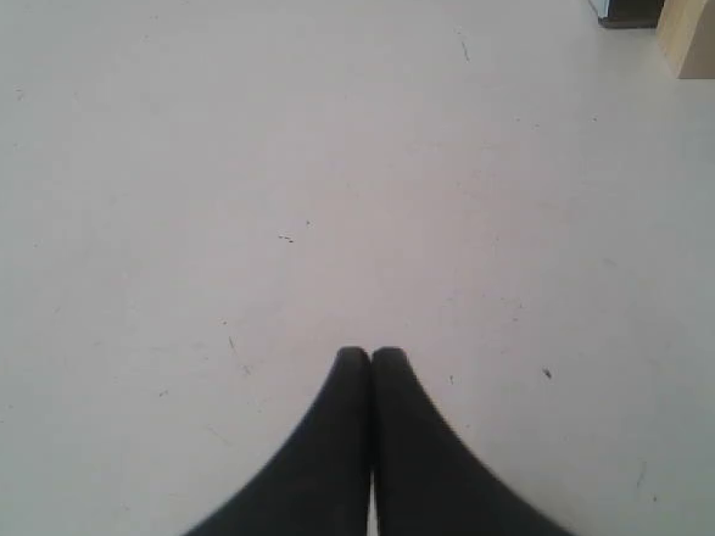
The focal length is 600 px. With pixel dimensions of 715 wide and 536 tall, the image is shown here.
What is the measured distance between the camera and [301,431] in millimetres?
87

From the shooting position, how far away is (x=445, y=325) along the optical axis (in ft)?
0.927

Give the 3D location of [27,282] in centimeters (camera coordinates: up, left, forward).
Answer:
(-0.7, 17.2, 31.8)

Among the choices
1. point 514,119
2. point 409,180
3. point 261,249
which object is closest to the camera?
point 261,249

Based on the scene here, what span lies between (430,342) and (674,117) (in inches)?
9.81

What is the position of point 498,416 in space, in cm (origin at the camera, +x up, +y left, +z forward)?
(-6.0, -5.8, 24.9)

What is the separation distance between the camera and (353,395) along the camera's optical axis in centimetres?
9.7

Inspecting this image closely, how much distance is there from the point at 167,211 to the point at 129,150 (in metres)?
0.077

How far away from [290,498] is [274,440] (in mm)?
184

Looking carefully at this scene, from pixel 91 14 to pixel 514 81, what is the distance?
0.400 metres

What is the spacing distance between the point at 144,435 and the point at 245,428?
0.135 ft

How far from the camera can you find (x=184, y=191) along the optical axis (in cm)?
36.6

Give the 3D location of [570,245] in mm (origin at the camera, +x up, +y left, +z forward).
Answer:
(12, -112, 315)

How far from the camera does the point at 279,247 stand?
1.069 feet

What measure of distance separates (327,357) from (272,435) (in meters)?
0.043

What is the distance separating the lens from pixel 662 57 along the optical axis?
446mm

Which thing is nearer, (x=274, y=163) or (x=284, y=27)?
(x=274, y=163)

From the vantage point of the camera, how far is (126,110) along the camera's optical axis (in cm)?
43.6

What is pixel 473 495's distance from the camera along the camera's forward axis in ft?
0.234

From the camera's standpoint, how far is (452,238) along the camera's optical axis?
12.74 inches

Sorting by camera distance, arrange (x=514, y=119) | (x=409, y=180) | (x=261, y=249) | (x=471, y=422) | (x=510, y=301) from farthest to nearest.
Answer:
(x=514, y=119), (x=409, y=180), (x=261, y=249), (x=510, y=301), (x=471, y=422)

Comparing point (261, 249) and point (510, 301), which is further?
point (261, 249)

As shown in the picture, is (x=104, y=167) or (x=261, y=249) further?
(x=104, y=167)
